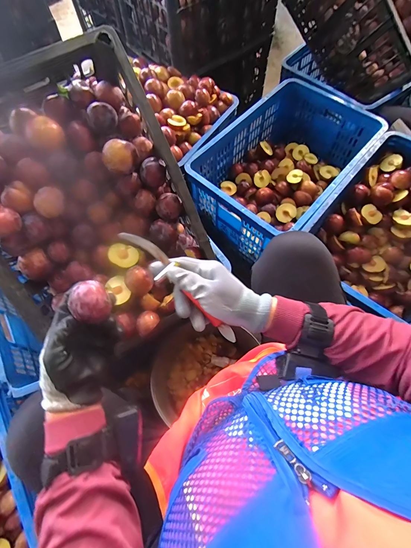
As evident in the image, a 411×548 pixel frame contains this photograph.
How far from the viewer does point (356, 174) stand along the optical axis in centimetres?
76.4

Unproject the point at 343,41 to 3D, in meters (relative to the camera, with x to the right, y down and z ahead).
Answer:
(0.440, -0.745, 0.876)

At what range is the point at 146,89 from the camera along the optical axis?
79.7 cm

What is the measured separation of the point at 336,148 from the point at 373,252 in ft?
1.401

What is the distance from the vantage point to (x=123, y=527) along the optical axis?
29.5cm

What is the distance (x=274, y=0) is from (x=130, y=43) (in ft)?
1.813

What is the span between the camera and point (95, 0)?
1.041m

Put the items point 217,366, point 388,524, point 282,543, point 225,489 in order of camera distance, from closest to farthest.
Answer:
point 388,524 < point 282,543 < point 225,489 < point 217,366

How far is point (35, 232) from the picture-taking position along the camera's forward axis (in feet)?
1.580

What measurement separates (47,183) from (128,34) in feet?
3.080

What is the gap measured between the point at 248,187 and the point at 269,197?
0.252 feet

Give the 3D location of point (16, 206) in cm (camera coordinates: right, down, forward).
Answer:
(-32.4, -11.6, 46.9)

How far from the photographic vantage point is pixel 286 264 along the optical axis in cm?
50.9

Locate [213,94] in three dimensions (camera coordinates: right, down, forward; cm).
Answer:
(2.5, -55.0, 83.9)

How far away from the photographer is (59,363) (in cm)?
32.1

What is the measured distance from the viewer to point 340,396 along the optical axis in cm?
26.8

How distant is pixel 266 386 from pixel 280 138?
1.028 meters

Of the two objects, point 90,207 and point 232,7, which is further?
point 232,7

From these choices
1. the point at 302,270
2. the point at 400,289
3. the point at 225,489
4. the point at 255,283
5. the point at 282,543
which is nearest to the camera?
the point at 282,543

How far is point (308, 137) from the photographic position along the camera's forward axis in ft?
3.403

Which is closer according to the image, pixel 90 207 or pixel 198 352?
pixel 90 207

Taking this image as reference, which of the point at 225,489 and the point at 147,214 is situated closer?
the point at 225,489

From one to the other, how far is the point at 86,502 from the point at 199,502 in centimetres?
12.5
